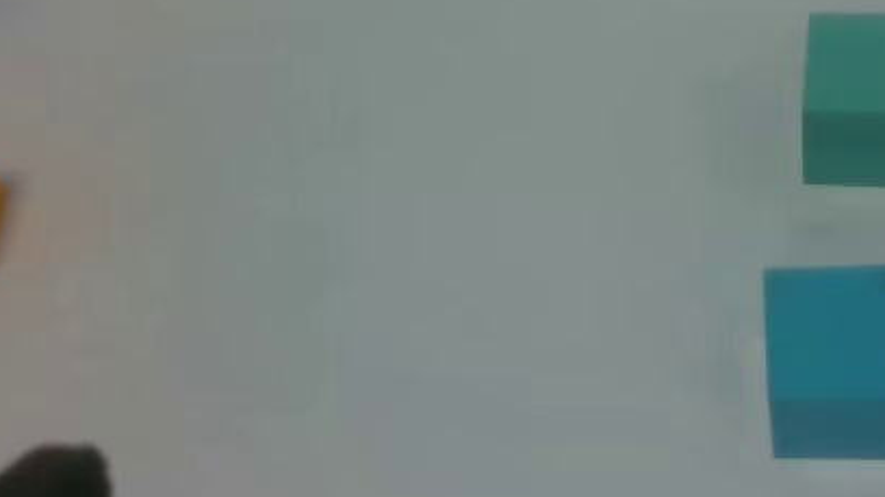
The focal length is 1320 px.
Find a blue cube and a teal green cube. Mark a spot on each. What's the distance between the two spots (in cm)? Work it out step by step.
Blue cube: at (847, 361), depth ≈ 35.0 cm
Teal green cube: at (873, 100), depth ≈ 39.4 cm
Difference across the image ≈ 7.3 cm
Depth difference = 39.4 - 35.0 = 4.4 cm
Total distance = √(difference across the image² + depth difference²) = √(7.3² + 4.4²) = 8.5 cm
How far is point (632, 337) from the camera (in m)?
0.403
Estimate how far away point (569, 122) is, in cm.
46.0
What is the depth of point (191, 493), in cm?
39.3
